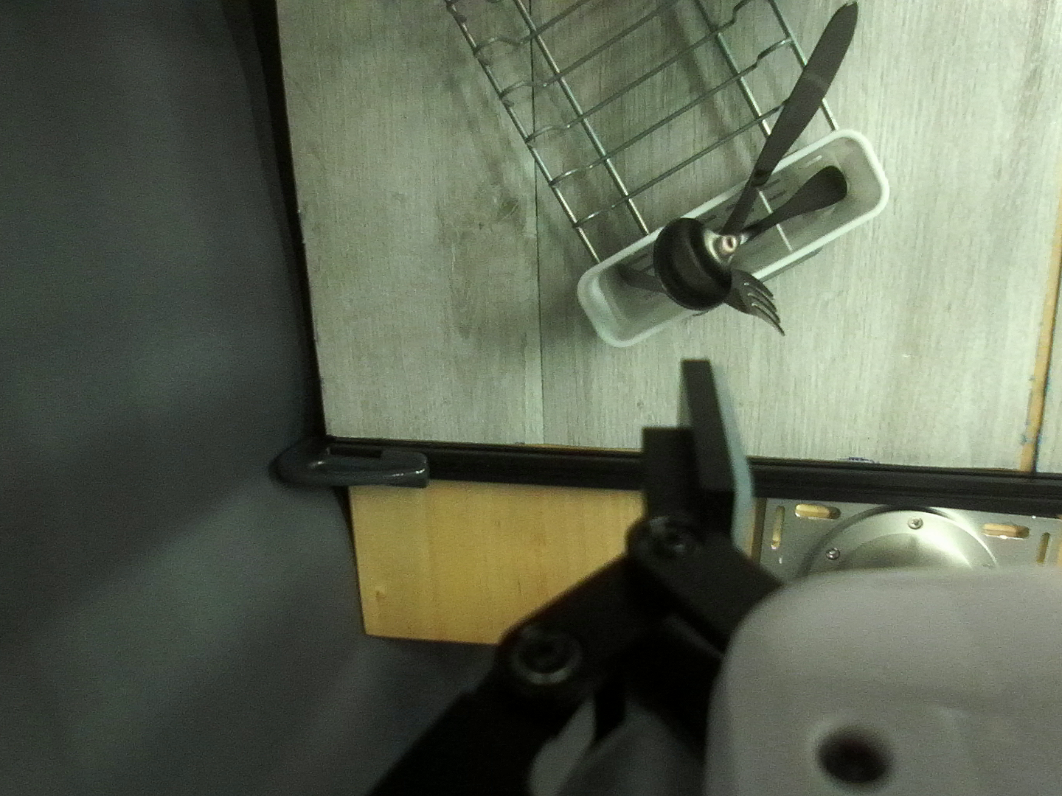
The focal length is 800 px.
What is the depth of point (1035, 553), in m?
0.51
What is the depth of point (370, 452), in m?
0.54
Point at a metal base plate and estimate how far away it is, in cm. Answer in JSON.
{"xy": [795, 537], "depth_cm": 53.3}
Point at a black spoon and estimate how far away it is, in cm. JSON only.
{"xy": [691, 264], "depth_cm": 34.7}
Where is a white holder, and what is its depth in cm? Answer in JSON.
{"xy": [613, 313], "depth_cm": 42.6}
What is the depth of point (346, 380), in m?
0.55
